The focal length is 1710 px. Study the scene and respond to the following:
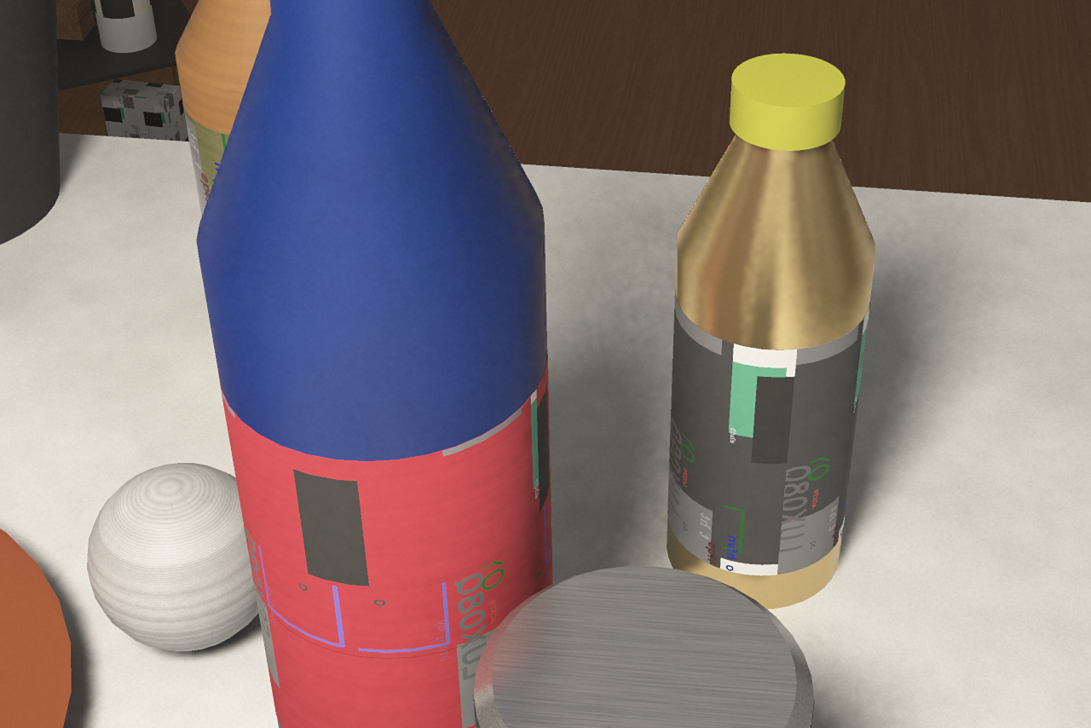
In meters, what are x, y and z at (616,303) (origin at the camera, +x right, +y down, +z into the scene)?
(0.028, -0.024, 0.671)

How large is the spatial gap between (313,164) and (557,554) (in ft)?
0.813

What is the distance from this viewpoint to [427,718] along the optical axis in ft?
1.374

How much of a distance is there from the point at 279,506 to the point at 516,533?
0.056 metres

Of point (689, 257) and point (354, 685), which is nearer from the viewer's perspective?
point (354, 685)

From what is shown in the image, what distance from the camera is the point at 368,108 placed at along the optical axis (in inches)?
13.21

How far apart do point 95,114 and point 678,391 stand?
1926 mm

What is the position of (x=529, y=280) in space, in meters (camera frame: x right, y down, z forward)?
(-0.003, -0.018, 0.367)

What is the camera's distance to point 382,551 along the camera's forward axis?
384mm

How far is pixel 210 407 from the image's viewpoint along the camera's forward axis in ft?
2.046

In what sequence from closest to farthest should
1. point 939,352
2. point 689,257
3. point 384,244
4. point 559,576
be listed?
point 384,244 < point 689,257 < point 559,576 < point 939,352

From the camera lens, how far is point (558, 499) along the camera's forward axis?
58.0 centimetres

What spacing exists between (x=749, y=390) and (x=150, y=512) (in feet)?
0.579

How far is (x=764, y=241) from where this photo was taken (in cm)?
46.3

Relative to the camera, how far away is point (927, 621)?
53.3 cm

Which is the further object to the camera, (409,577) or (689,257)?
(689,257)

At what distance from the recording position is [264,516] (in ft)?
1.290

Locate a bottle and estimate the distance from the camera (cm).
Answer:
(769,342), 47.5 cm
